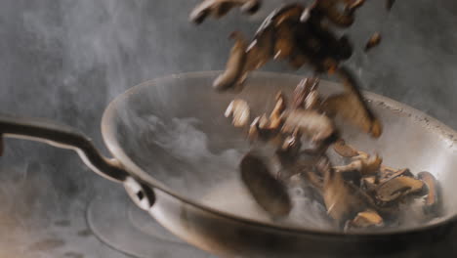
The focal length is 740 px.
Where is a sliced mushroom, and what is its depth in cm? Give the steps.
Location: (353, 106)
Opposite edges: (337, 71), (376, 137)
Apparent span = sqrt((376 - 337)^2 + (137 - 71)^2) = 77 px
Physical span: about 5.5 cm
Depth = focal length * physical span / apparent span = 740 * 5.5 / 77 = 52.9 cm
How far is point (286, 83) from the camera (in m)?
0.63
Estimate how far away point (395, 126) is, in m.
0.61
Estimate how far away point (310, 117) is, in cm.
52.8
